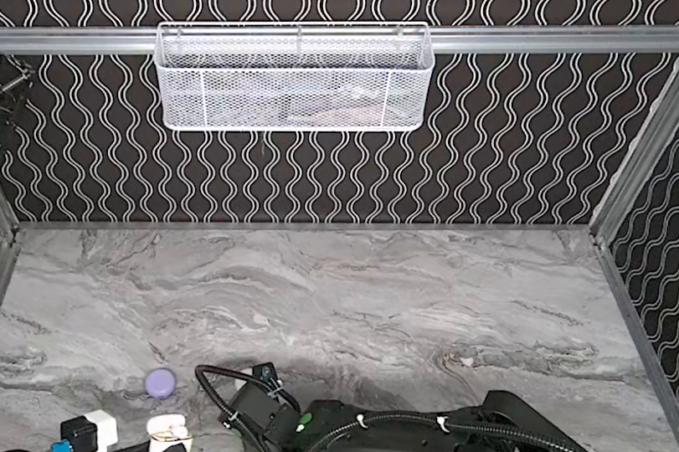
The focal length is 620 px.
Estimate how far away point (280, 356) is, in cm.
104.8
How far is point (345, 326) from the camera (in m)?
1.084
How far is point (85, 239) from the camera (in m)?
1.215
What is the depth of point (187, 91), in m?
0.882
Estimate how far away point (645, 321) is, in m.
1.142
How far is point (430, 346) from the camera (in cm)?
105.7
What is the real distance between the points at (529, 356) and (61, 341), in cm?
79.1
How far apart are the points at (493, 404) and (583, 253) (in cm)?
77.2
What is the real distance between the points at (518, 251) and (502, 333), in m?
0.205
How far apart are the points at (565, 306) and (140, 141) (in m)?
0.819
